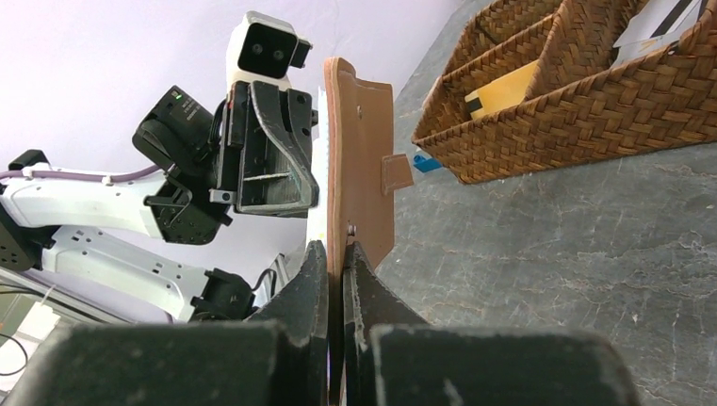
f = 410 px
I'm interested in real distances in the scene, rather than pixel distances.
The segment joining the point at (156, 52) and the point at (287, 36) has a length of 55 centimeters.
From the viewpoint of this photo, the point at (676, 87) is 23 centimeters away.
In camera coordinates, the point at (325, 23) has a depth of 83 centimeters.
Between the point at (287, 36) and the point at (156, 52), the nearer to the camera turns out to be the point at (287, 36).
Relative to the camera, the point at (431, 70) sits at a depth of 74 centimeters.
